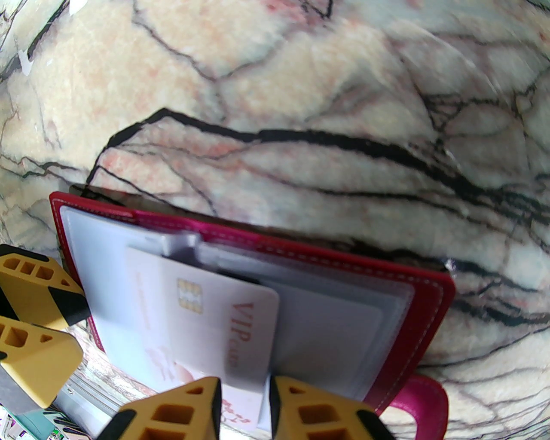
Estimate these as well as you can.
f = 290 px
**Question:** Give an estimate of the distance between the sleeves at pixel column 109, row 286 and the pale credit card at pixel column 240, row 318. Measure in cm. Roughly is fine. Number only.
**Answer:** 6

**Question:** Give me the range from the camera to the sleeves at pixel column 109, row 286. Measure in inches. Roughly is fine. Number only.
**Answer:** 4

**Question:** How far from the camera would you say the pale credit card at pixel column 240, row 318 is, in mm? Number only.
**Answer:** 81

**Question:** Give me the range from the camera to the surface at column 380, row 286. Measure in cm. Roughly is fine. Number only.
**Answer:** 7

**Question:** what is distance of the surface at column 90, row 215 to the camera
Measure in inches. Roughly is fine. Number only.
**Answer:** 4

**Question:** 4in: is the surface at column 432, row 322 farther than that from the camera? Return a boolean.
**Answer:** False

